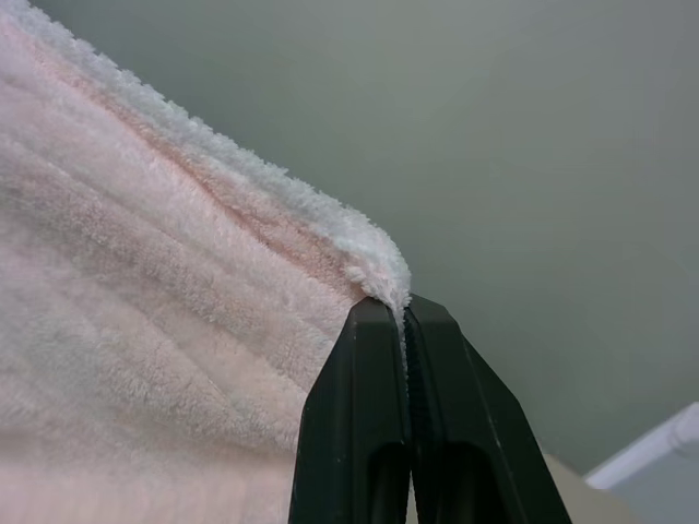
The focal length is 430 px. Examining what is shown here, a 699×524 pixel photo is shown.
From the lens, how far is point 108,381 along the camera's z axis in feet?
0.348

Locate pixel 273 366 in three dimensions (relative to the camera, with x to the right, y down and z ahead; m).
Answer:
(-0.017, 0.025, 0.103)

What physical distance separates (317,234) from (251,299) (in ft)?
0.073

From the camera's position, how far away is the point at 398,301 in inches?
3.51

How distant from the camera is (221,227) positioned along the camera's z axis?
9.7 centimetres

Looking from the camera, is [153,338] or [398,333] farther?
[153,338]

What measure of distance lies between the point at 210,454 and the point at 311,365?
36 mm

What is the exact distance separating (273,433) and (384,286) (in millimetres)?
45

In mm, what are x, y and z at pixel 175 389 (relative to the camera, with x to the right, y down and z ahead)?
(-41, 31, 103)

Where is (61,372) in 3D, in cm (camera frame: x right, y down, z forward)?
(-7.2, 2.8, 10.8)

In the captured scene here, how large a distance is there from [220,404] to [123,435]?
3.2cm

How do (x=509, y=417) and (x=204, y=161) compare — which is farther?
(x=204, y=161)

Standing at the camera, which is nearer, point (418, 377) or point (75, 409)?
point (418, 377)

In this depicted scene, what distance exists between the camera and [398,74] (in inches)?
23.24

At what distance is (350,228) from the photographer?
0.088 m

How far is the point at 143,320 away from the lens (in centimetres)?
10.5

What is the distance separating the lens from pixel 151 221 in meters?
0.097

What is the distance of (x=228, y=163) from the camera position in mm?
99

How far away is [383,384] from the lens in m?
0.068

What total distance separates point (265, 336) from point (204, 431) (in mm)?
28
